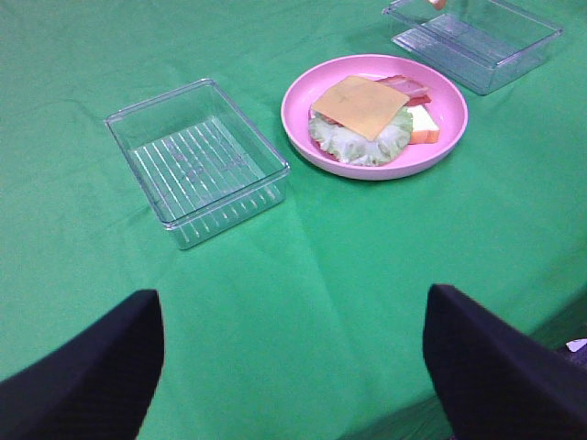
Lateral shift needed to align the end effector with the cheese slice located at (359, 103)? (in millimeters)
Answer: Right 84 mm.
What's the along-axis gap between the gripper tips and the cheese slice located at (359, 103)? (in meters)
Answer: 0.421 m.
